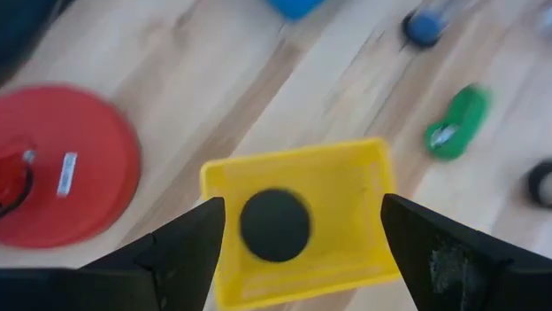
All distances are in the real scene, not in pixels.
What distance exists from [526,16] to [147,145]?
45.6cm

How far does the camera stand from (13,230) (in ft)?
0.766

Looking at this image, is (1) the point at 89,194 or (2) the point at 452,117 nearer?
(1) the point at 89,194

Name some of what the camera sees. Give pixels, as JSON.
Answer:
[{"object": "black round tape roll", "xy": [274, 226]}]

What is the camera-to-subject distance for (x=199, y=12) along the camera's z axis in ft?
1.001

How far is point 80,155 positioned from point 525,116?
0.457 metres

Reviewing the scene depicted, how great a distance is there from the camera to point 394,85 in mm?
309

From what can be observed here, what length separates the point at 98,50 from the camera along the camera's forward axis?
0.952ft

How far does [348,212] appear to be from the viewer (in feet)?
0.922

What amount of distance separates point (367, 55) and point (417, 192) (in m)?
0.156

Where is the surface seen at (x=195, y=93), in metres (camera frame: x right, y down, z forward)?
(-0.082, -0.062, 0.291)

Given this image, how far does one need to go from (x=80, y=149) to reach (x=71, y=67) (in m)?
0.096

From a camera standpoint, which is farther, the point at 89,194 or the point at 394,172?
the point at 394,172

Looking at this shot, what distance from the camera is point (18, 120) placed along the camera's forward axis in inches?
9.77

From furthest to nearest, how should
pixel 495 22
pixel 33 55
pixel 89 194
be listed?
1. pixel 495 22
2. pixel 33 55
3. pixel 89 194

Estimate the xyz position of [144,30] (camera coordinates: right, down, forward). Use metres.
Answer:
(-0.136, -0.129, 0.297)

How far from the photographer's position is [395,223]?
3.74 inches

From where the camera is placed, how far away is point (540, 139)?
311mm
